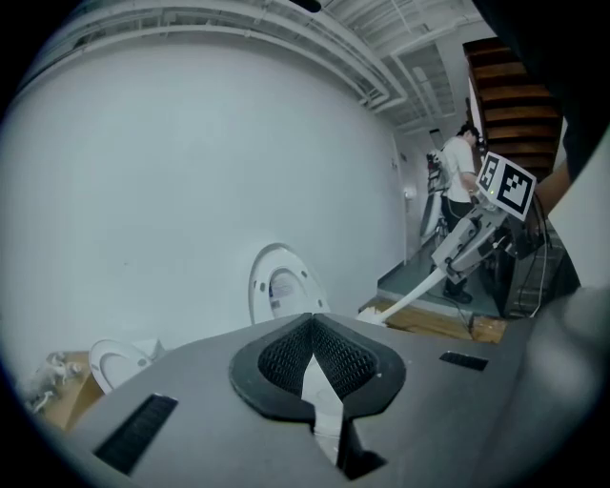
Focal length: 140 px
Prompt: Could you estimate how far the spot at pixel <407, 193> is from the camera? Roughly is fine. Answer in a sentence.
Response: The spot at pixel <407, 193> sits about 2161 millimetres away.

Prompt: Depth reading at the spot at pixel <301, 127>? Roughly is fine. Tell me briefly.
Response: Maybe 903 millimetres.

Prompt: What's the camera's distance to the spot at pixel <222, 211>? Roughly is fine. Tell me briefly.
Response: 656 millimetres from the camera.

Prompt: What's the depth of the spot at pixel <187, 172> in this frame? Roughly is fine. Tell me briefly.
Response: Close to 540 millimetres.

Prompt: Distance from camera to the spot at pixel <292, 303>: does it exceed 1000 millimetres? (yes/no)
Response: No.

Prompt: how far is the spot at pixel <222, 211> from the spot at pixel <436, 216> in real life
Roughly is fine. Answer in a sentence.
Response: The distance is about 1656 millimetres.

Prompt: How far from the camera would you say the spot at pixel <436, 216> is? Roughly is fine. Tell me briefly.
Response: 1061 millimetres, roughly.

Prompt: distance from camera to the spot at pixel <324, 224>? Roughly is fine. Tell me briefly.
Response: 1043 millimetres from the camera.

